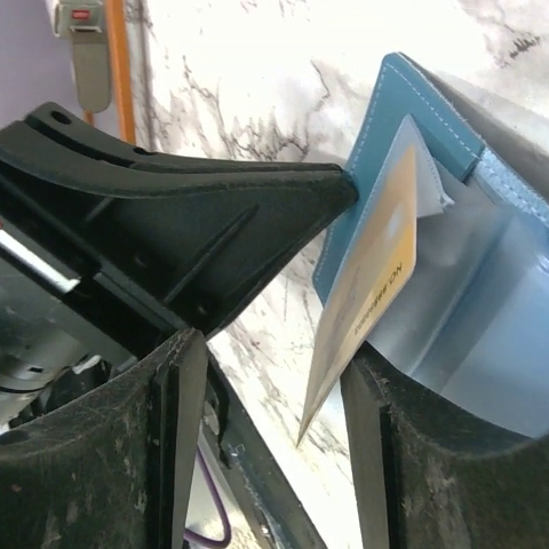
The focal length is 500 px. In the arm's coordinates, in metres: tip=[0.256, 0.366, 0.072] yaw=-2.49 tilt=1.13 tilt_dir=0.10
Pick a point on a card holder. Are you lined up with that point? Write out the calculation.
Card holder: pixel (522, 325)
Going straight down, the gripper lands at: (416, 300)
Offset right in the image ≈ 0.051 m
Offset up in the image ≈ 0.018 m, after correcting for the viewing angle (in raw pixels, the point is below the landing spot)
Image right, in the arm's axes = (cos(yaw), sin(yaw)) = (cos(-2.49), sin(-2.49)) = (-0.795, -0.606)
Image up, in the arm's axes = (-sin(yaw), cos(yaw)) = (0.606, -0.795)
Move = offset right × image right + offset up × image up = 0.051 × (-0.795, -0.606) + 0.018 × (0.606, -0.795) = (-0.030, -0.045) m
New position = tip + move = (0.256, 0.366) + (-0.030, -0.045) = (0.226, 0.321) m
Length of the move = √((-0.030)² + (-0.045)²) = 0.054 m
Lined up (within 0.02 m)? 0.054 ≥ 0.02, so no
